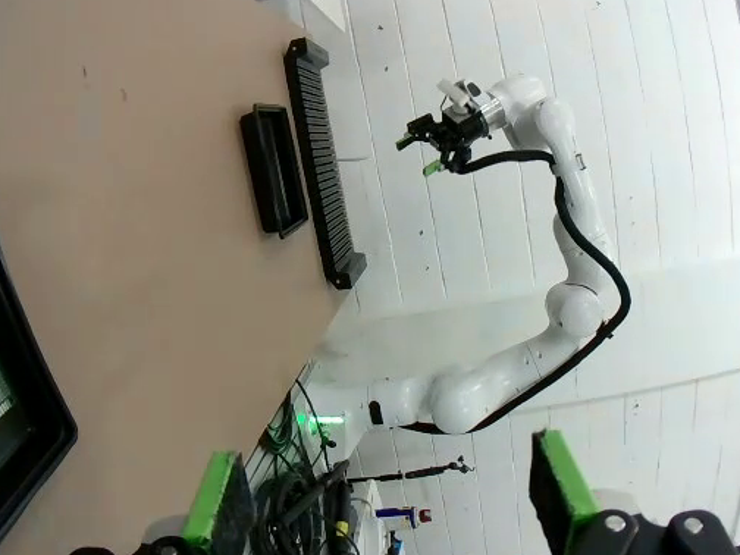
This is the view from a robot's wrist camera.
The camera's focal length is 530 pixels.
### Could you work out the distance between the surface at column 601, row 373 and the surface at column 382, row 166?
It's about 50.1 inches.

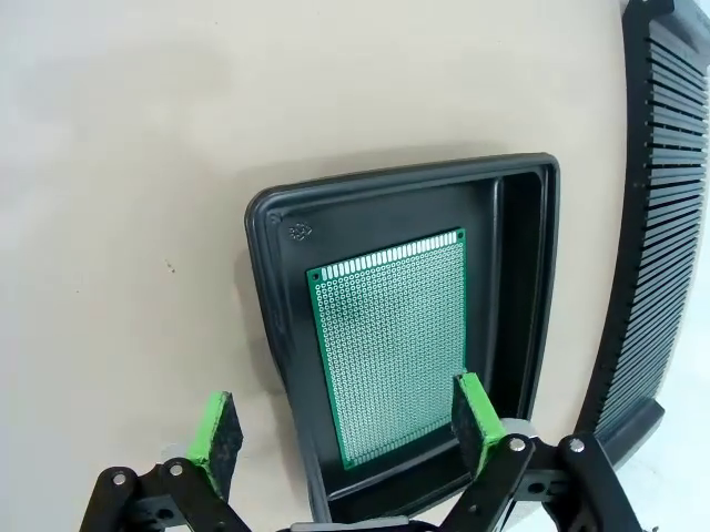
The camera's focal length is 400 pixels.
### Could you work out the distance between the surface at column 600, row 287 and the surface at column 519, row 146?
It's about 5.9 inches.

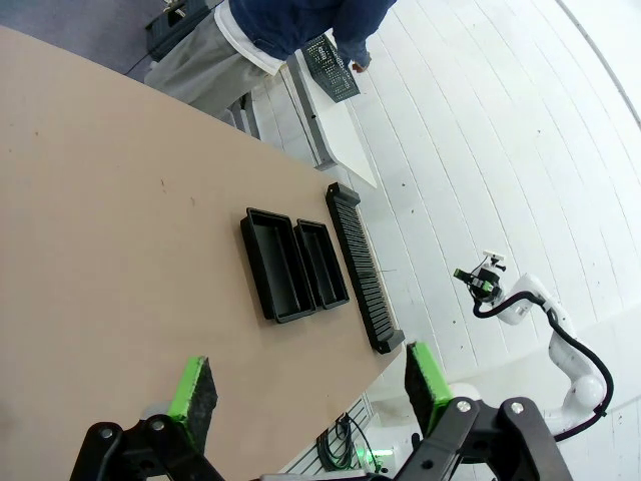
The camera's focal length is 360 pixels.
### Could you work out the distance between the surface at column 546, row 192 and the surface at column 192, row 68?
It's about 70.6 inches.

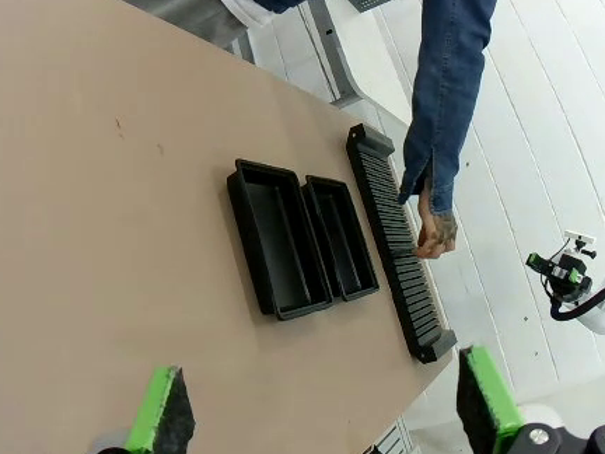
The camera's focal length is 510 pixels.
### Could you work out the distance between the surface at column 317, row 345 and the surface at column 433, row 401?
It's about 65.7 inches.

